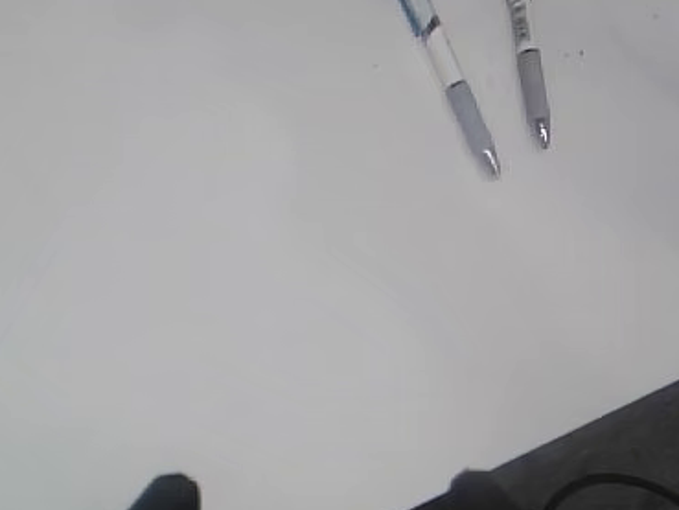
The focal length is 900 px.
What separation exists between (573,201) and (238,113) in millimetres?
182

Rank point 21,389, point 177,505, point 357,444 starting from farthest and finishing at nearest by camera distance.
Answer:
1. point 357,444
2. point 21,389
3. point 177,505

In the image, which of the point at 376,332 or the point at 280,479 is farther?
the point at 376,332

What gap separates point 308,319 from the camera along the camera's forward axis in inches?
17.12

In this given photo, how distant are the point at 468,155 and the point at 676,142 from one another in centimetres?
12.2

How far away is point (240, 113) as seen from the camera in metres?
0.458

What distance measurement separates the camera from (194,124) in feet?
1.478

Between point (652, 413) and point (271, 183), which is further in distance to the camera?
point (652, 413)

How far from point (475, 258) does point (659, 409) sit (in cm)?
102.1

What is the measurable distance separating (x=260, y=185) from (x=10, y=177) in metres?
0.118

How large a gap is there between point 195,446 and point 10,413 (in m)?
0.083

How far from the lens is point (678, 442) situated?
1365mm

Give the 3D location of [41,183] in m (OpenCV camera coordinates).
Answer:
(-0.140, -0.034, 0.424)

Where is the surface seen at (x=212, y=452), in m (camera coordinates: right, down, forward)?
(-0.058, 0.090, 0.407)

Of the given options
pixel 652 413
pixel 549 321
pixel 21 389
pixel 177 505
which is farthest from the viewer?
pixel 652 413

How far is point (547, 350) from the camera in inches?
18.07

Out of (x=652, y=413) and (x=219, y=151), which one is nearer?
(x=219, y=151)

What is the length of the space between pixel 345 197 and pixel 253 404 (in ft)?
0.376

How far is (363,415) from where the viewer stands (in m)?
0.428

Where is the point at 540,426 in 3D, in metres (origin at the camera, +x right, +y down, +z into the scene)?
(0.099, 0.084, 0.447)

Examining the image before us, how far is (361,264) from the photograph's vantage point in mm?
450

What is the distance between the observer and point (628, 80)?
1.693ft

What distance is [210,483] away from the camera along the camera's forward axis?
40.3 cm
